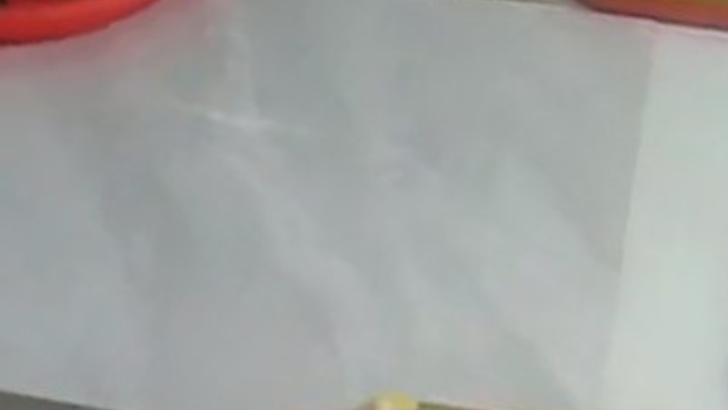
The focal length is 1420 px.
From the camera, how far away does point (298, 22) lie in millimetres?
756

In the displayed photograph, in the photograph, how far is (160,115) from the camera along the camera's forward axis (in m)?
0.702

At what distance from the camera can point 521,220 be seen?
0.649 m

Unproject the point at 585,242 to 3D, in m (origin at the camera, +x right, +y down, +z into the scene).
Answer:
(0.098, 0.016, 0.638)

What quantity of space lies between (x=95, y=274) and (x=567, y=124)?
0.790 ft

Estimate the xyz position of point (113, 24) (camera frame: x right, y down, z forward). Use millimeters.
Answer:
(-136, -98, 765)

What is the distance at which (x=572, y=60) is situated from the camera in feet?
2.402

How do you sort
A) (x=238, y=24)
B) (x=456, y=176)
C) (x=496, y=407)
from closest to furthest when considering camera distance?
(x=496, y=407) < (x=456, y=176) < (x=238, y=24)

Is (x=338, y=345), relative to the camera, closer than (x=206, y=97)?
Yes

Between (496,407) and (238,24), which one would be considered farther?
(238,24)

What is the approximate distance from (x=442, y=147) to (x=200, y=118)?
0.392 feet

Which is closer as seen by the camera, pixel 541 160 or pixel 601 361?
pixel 601 361

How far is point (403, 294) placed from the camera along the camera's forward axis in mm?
610

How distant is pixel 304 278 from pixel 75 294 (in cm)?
9.8

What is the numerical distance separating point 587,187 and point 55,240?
0.244 meters

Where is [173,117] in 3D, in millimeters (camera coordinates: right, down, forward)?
(-94, -44, 700)

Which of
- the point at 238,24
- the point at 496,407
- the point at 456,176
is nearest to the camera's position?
the point at 496,407

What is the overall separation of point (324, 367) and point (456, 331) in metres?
0.058

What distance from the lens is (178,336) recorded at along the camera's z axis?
23.25 inches

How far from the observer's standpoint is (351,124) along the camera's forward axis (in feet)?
2.284

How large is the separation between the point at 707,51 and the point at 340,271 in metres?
0.244

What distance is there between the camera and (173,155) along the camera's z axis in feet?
2.229

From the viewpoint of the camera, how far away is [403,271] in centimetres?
62.1
